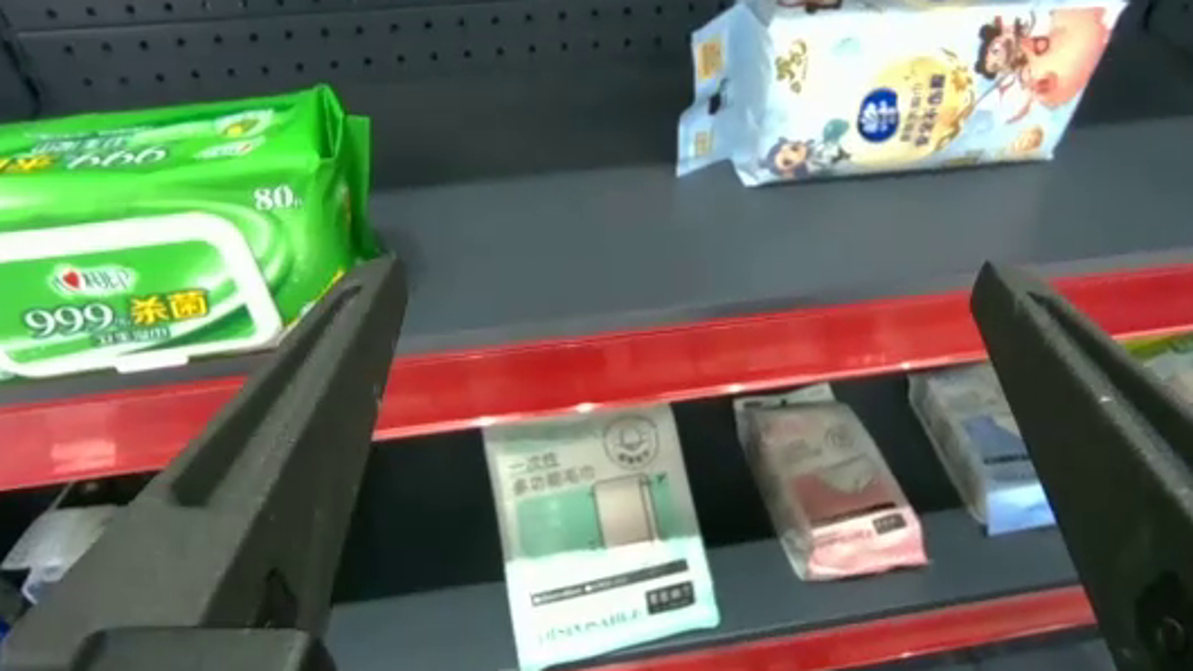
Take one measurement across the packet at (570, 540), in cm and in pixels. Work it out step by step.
Real size ≈ 17.0 cm
Opposite edges: (505, 551), (693, 520)
Apparent size = sqrt((693 - 505)^2 + (551 - 520)^2) = 191 px
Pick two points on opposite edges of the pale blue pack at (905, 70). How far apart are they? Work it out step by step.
Real size ≈ 23.0 cm
Opposite edges: (696, 82), (1098, 59)
Apparent size = sqrt((1098 - 696)^2 + (82 - 59)^2) = 403 px
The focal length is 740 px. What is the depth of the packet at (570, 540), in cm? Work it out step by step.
Distance from the camera = focal length * real size / apparent size = 740 * 17.0 / 191 = 65.9 cm
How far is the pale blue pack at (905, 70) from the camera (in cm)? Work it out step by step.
Distance from the camera = focal length * real size / apparent size = 740 * 23.0 / 403 = 42.2 cm
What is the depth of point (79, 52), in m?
0.539
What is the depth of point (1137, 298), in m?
0.387
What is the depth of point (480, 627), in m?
0.687
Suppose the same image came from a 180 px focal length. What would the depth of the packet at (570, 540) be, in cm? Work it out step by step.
Distance from the camera = focal length * real size / apparent size = 180 * 17.0 / 191 = 16.0 cm
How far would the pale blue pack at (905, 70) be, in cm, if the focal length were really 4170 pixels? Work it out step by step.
Distance from the camera = focal length * real size / apparent size = 4170 * 23.0 / 403 = 238.0 cm
